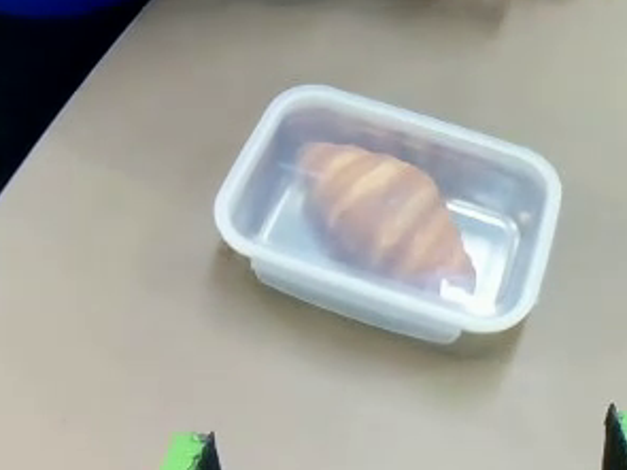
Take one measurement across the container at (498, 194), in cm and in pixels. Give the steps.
Physical span: about 19.6 cm
Edges: (234, 165), (544, 269)
Span in the image = sqrt((544 - 234)^2 + (269 - 165)^2) = 327 px
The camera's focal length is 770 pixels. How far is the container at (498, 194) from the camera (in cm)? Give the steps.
Depth = focal length * physical span / span in the image = 770 * 19.6 / 327 = 46.2 cm
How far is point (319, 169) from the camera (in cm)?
49.5
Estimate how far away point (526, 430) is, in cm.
44.1
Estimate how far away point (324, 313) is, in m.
0.471
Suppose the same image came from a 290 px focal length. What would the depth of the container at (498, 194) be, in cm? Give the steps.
Depth = focal length * physical span / span in the image = 290 * 19.6 / 327 = 17.4 cm
